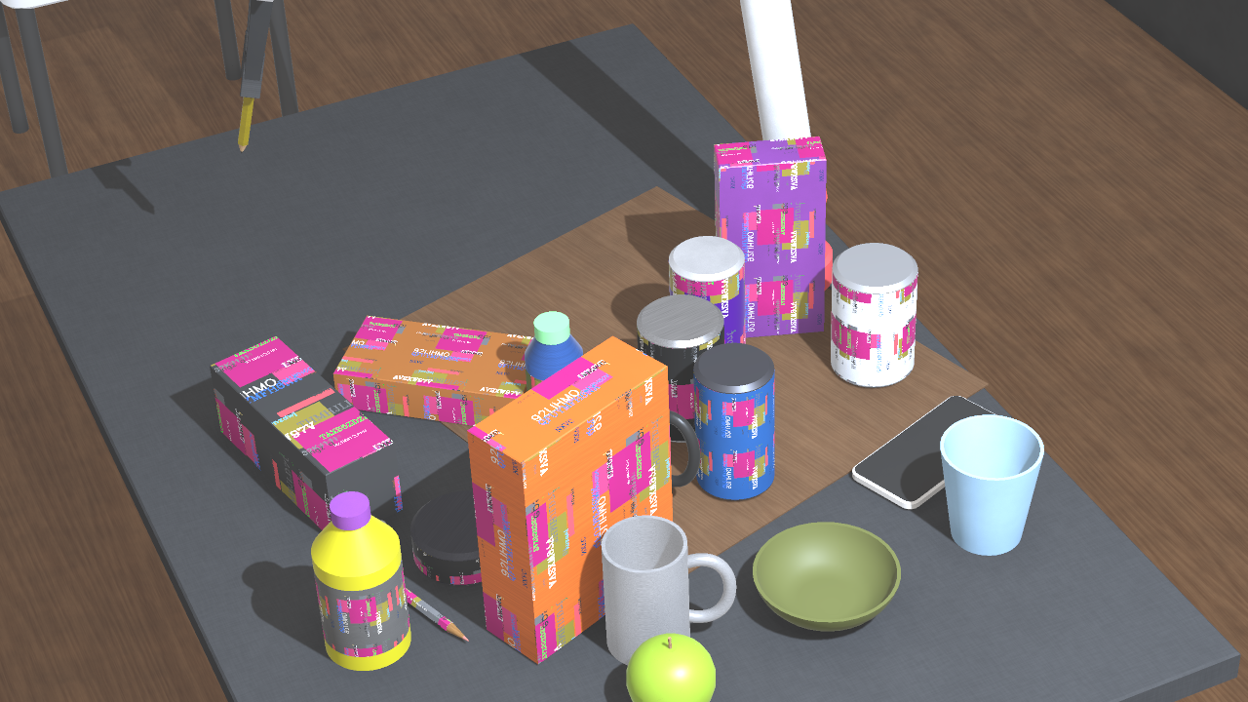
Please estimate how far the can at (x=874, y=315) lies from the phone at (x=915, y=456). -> 0.13 m
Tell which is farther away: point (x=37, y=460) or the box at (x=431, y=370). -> point (x=37, y=460)
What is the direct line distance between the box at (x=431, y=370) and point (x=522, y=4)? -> 2.44 m
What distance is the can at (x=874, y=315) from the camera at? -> 2.12 m
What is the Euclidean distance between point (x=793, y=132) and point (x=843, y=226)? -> 1.73 m
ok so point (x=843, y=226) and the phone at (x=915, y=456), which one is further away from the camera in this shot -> point (x=843, y=226)
